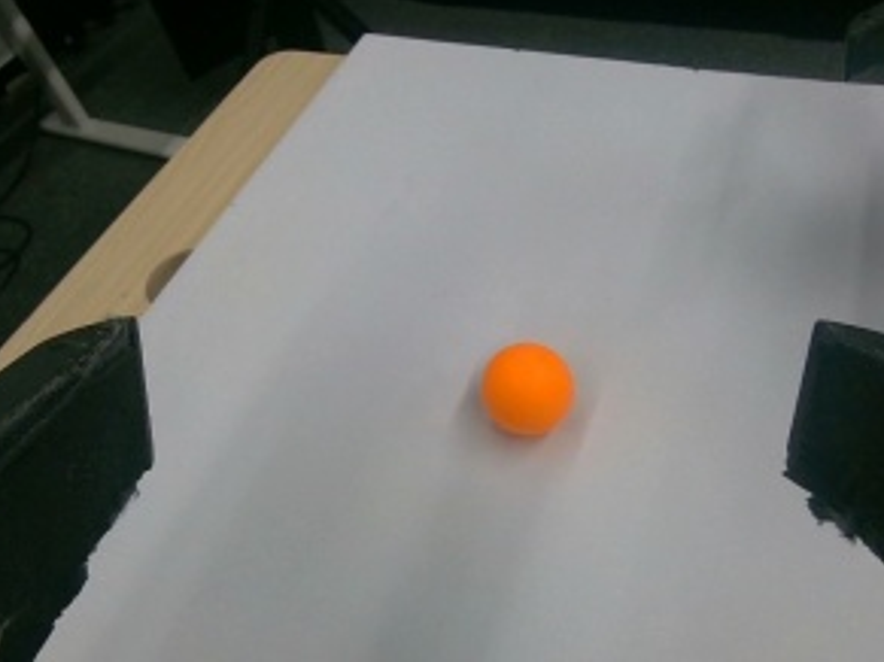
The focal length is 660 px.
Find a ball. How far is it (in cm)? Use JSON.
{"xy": [530, 390], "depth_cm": 27.5}
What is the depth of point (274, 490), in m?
0.30
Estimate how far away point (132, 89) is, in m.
1.79
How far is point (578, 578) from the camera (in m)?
0.26
